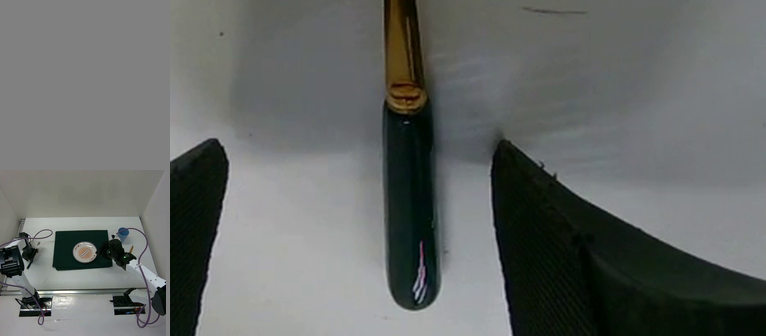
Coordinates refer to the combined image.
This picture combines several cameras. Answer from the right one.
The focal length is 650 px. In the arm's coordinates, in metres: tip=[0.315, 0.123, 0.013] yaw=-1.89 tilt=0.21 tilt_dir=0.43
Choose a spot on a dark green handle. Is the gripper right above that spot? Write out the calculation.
Dark green handle: pixel (411, 205)
Where the gripper would land: (357, 138)
Gap right in the picture ≈ 0.014 m
Gap up in the picture ≈ -0.014 m
Picture right, in the arm's axes = (cos(yaw), sin(yaw)) = (cos(-1.89), sin(-1.89)) = (-0.314, -0.949)
Picture up, in the arm's axes = (-sin(yaw), cos(yaw)) = (0.949, -0.314)
Move = gap right × picture right + gap up × picture up = 0.014 × (-0.314, -0.949) + (-0.014) × (0.949, -0.314) = (-0.018, -0.009) m
Target = tip + move = (0.315, 0.123) + (-0.018, -0.009) = (0.297, 0.114) m
Distance to move = √((-0.018)² + (-0.009)²) = 0.02012 m
Lined up (within 0.02 m)? 0.02012 ≥ 0.02, so no
